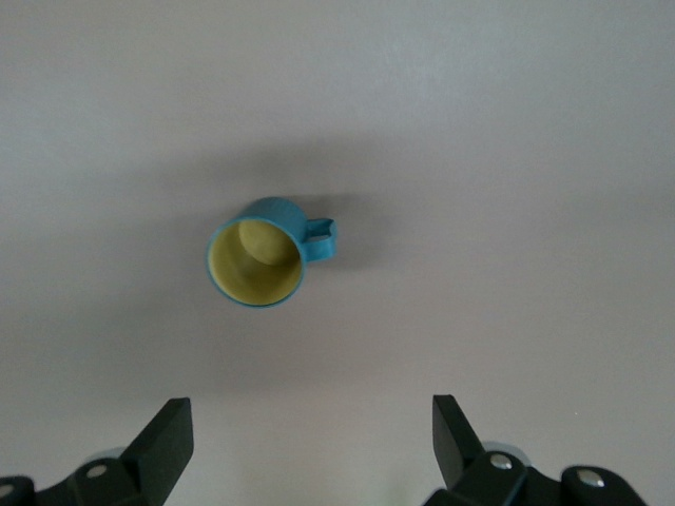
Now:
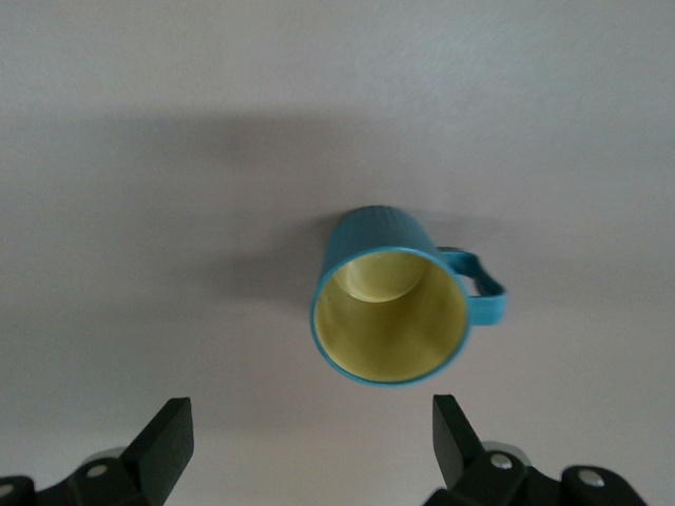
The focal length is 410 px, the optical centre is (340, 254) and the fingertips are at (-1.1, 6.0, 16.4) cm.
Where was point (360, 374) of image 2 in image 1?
[248, 302]
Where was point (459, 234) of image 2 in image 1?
[324, 208]
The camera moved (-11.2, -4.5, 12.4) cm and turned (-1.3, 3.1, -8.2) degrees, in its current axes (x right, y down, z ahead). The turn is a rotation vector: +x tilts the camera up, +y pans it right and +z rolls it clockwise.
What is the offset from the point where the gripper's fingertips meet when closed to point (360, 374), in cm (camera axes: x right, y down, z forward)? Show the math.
Same point in image 1: (248, 302)
Lens distortion: small
Corrected for the turn = (248, 302) rotated by (1.3, -3.1, 8.2) degrees = (219, 278)
Shift in x = 219 − 360 = -141 px
Pixels from centre = 219 − 340 = -121 px
Depth = (focal length × move right − pixels from centre × move ahead) ÷ shift = (410 × (-11.2) − (-121) × 12.4) ÷ (-141) = (-4592 − (-1500.4)) ÷ (-141) = -3091.6 ÷ (-141) = 21.9 cm
Right of the camera = (x − centre x) × depth ÷ focal length = (360 − 340) × 21.9 ÷ 410 = 1.1 cm
Down from the camera = (y − centre y) × depth ÷ focal length = (374 − 254) × 21.9 ÷ 410 = 6.4 cm
From the fingertips = (right, down, depth) − fingertips = (1.1, 6.4, 21.9) − (-1.1, 6.0, 16.4) = (2.2, 0.4, 5.5) cm
Between the fingers? no
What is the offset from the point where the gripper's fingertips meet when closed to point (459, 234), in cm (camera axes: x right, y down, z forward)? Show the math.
Same point in image 1: (324, 208)
Lens distortion: small
Corrected for the turn = (324, 208) rotated by (1.3, -3.1, 8.2) degrees = (309, 195)
Shift in x = 309 − 459 = -150 px
Pixels from centre = 309 − 340 = -31 px
Depth = (focal length × move right − pixels from centre × move ahead) ÷ shift = (410 × (-11.2) − (-31) × 12.4) ÷ (-150) = (-4592 − (-384.4)) ÷ (-150) = -4207.6 ÷ (-150) = 28.1 cm
Right of the camera = (x − centre x) × depth ÷ focal length = (459 − 340) × 28.1 ÷ 410 = 8.2 cm
Down from the camera = (y − centre y) × depth ÷ focal length = (234 − 254) × 28.1 ÷ 410 = -1.4 cm
From the fingertips = (right, down, depth) − fingertips = (8.2, -1.4, 28.1) − (-1.1, 6.0, 16.4) = (9.3, -7.4, 11.7) cm
Between the fingers? no
